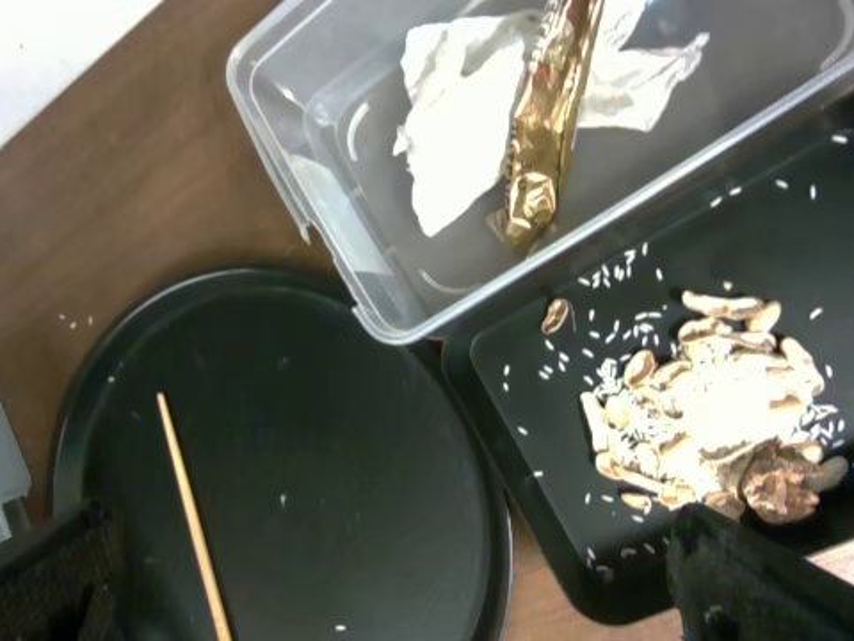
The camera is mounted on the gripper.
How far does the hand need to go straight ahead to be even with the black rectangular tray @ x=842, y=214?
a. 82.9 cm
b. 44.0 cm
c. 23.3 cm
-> c
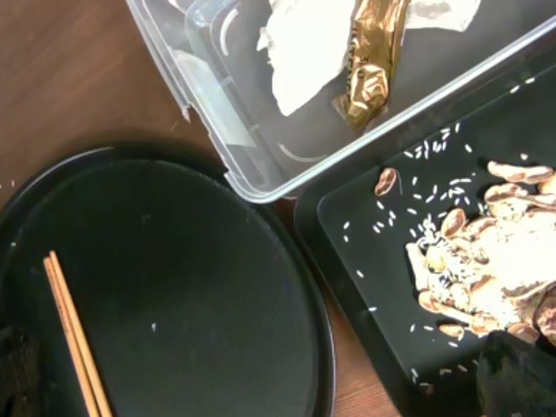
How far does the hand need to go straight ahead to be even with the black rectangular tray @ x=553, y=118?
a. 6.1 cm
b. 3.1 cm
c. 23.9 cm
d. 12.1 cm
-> c
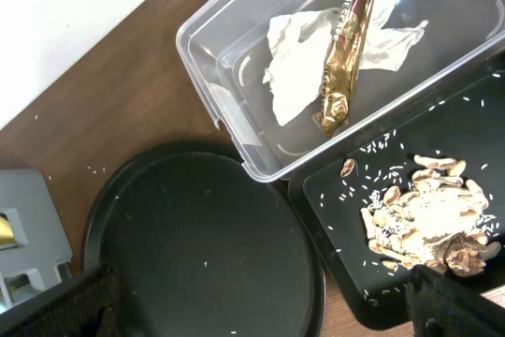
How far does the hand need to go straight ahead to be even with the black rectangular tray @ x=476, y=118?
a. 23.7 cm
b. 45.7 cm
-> a
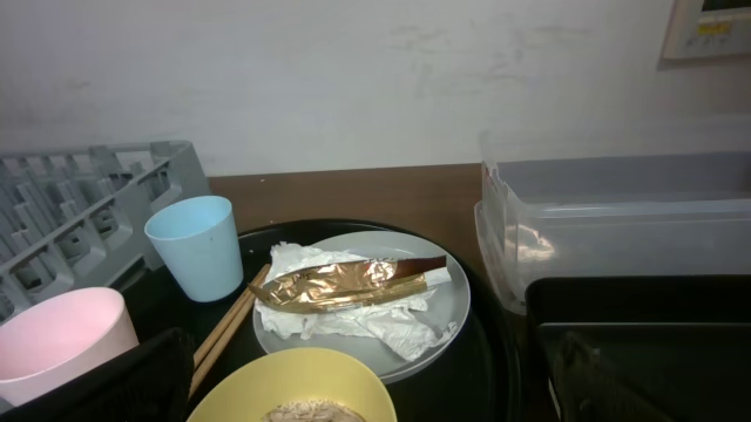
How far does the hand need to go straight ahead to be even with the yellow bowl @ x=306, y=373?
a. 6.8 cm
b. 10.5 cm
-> b
